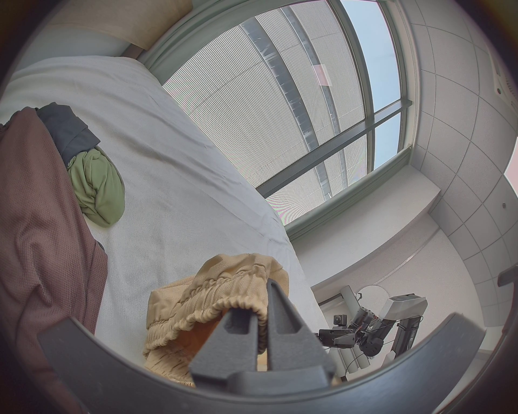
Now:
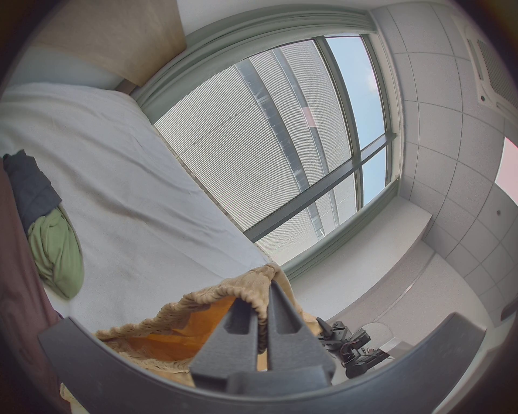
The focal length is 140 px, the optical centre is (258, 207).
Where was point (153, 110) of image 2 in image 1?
[161, 72]
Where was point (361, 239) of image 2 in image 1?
[368, 202]
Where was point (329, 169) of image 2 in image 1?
[340, 130]
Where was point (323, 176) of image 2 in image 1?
[334, 136]
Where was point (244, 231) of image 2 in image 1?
[254, 187]
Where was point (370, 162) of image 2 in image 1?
[384, 125]
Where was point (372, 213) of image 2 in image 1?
[382, 179]
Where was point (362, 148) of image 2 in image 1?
[376, 110]
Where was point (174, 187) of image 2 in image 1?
[191, 140]
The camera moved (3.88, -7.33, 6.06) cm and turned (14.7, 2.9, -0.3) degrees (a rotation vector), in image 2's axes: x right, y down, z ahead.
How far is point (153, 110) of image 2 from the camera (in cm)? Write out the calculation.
In image 1: (161, 72)
Lens distortion: too large to triangulate
Depth ≈ 65.5 cm
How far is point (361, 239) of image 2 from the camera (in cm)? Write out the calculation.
In image 1: (368, 202)
Lens distortion: too large to triangulate
Depth ≈ 190.9 cm
